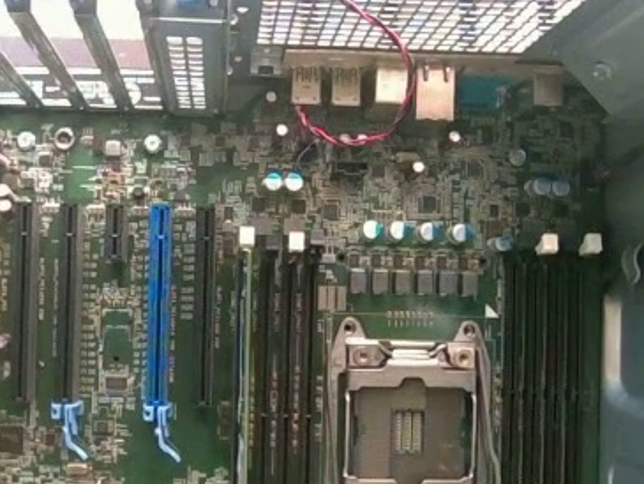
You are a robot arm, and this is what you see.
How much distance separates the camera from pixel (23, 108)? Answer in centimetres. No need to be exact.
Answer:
31 centimetres.
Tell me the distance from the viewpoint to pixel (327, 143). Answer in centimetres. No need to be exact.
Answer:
33 centimetres.
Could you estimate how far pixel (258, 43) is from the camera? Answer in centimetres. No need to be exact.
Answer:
30 centimetres.
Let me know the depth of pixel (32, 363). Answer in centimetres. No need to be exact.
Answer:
30 centimetres.
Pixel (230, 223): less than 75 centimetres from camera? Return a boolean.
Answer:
True
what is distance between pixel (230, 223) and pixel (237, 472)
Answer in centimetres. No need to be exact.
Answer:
11 centimetres.
